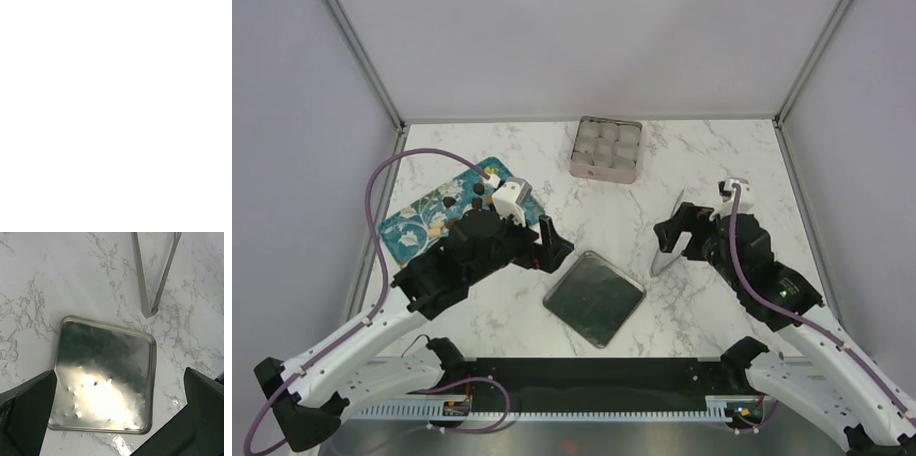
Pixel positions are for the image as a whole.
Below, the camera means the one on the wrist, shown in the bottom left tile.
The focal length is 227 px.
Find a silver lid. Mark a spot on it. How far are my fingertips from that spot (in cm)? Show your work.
Where the fingertips would meet: at (118, 375), depth ~ 14.9 cm
Silver lid: at (104, 375), depth ~ 39.2 cm
Ahead = object depth - fingertip depth = 39.2 - 14.9 = 24.3 cm
Right of the fingertips ~ -2.8 cm
Down from the fingertips ~ 3.0 cm
Distance = sqrt(ahead**2 + right**2 + down**2) = sqrt(24.3**2 + (-2.8)**2 + 3.0**2) = 24.6 cm
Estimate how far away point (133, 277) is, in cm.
46.1
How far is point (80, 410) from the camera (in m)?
0.365
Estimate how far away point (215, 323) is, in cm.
53.0
